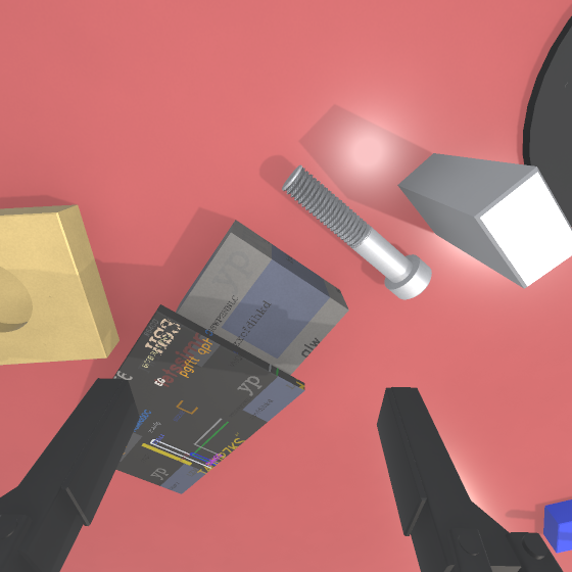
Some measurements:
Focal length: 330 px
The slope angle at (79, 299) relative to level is 1 deg.
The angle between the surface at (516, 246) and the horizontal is 0 deg.
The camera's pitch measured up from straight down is 25 deg.
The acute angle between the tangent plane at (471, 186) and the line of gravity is 0 deg.
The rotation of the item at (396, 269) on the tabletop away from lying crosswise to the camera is 39 deg.
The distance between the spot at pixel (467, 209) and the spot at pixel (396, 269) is 2 inches.
